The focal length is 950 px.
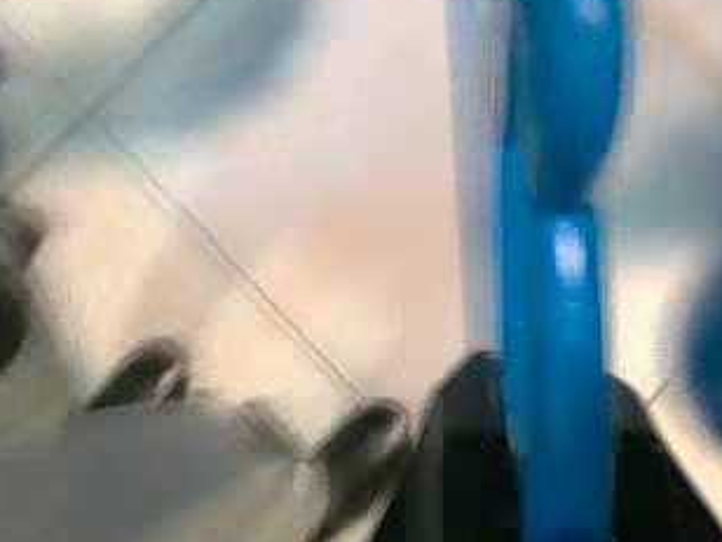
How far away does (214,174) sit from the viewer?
85.2 cm

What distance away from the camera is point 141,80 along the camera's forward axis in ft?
2.882

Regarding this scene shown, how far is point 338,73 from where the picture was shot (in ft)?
2.744

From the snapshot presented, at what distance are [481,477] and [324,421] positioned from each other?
0.719 metres

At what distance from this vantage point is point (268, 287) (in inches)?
32.36

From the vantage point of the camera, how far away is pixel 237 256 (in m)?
0.832

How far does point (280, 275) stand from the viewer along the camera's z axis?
32.38 inches

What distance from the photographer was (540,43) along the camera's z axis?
0.061 meters

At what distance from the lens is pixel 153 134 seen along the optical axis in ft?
2.814

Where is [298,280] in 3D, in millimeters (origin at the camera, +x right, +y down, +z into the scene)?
(-51, 7, 818)

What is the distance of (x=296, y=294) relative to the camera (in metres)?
0.816

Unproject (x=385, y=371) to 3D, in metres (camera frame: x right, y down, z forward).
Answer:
(0.022, 0.082, 0.786)

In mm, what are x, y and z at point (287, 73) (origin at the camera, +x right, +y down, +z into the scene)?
(-64, -175, 846)

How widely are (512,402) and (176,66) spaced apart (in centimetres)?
84.4
